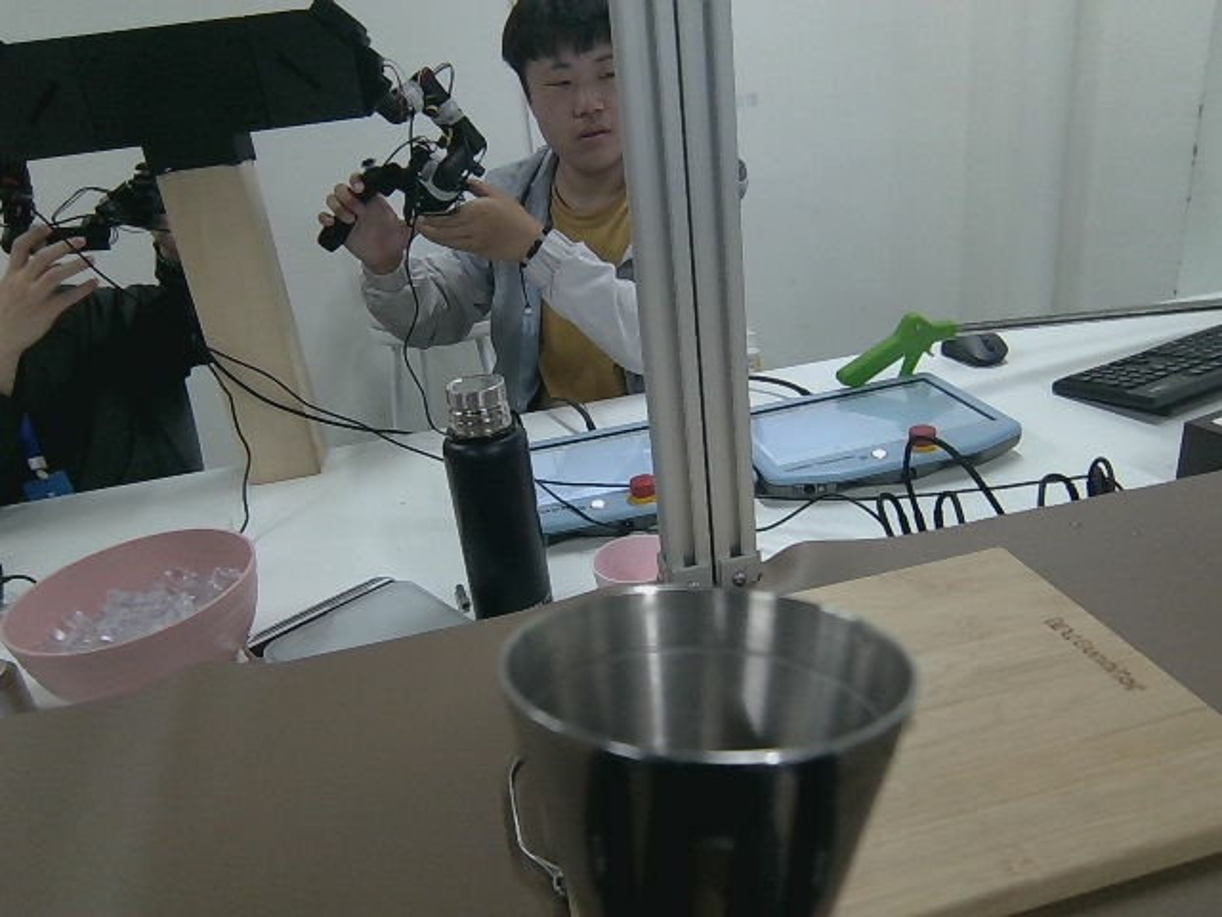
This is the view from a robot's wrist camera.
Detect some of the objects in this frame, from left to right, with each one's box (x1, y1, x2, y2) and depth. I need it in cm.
pink bowl: [0, 529, 258, 701], 70.9 cm
black thermos bottle: [443, 374, 552, 619], 70.8 cm
light blue tablet device: [531, 422, 657, 537], 100.2 cm
pink cup: [592, 533, 661, 588], 72.6 cm
aluminum extrusion post: [611, 0, 762, 586], 48.0 cm
light blue tablet device: [752, 374, 1022, 499], 102.0 cm
wooden cutting board: [800, 550, 1222, 917], 42.3 cm
black computer mouse: [941, 332, 1008, 367], 127.6 cm
black keyboard: [1052, 325, 1222, 415], 107.4 cm

